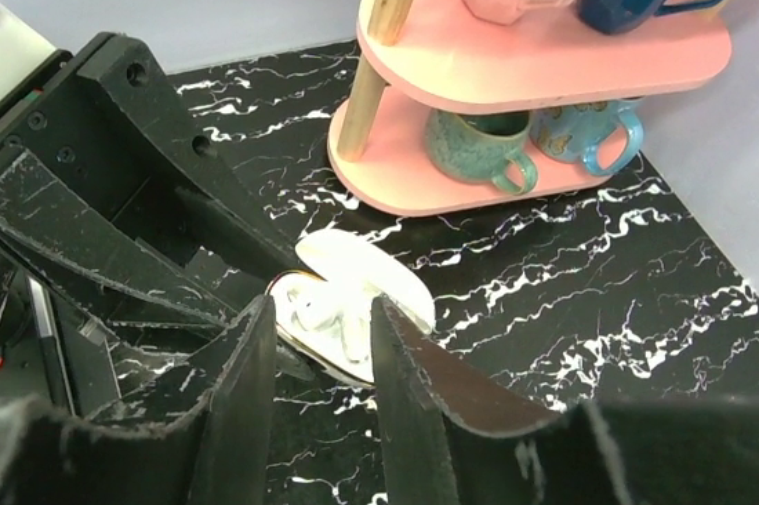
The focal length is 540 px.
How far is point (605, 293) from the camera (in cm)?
60.5
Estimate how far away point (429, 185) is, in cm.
60.3
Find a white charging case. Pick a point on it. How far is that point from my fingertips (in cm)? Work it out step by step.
Where the fingertips would meet: at (319, 304), depth ≈ 14.9 cm
White charging case: at (340, 255), depth ≈ 17.8 cm
Ahead = object depth − fingertip depth = 17.8 − 14.9 = 2.9 cm
Right of the fingertips ≈ 0.7 cm
Down from the fingertips ≈ -1.2 cm
Total distance = √(ahead² + right² + down²) = √(2.9² + 0.7² + (-1.2)²) = 3.2 cm
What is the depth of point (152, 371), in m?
0.493
